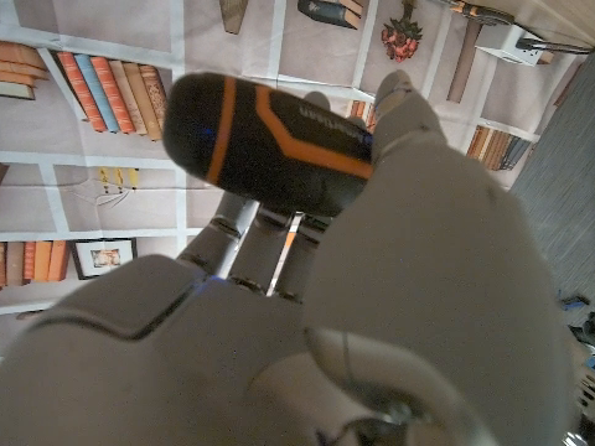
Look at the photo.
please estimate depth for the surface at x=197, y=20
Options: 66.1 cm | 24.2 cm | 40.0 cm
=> 40.0 cm
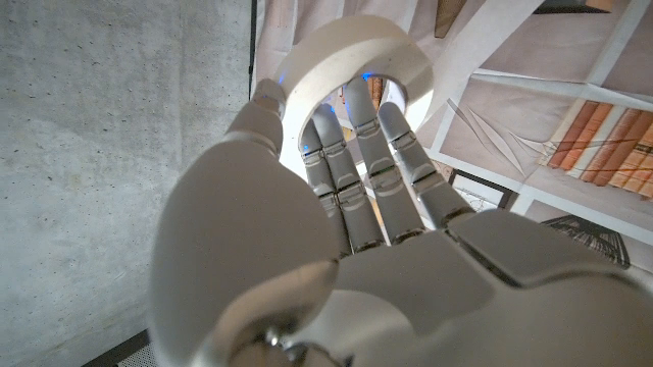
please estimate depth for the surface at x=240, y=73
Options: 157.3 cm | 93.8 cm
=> 93.8 cm
